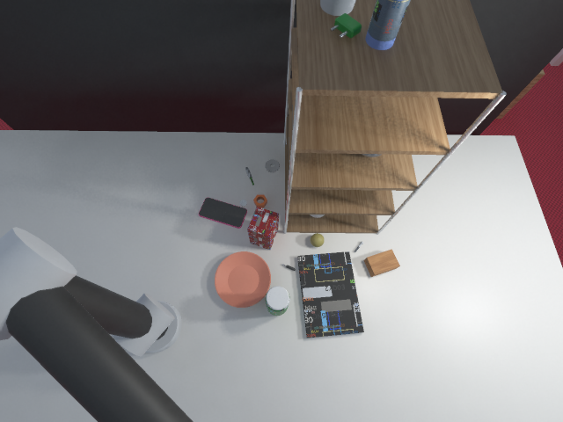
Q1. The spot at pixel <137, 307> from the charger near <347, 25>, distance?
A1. 67.3 cm

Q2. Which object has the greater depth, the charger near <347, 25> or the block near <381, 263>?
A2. the block

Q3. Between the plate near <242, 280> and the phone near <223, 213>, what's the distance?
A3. 22.3 cm

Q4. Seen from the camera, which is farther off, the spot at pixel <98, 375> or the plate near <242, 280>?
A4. the plate near <242, 280>

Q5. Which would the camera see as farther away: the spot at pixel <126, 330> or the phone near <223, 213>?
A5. the phone near <223, 213>

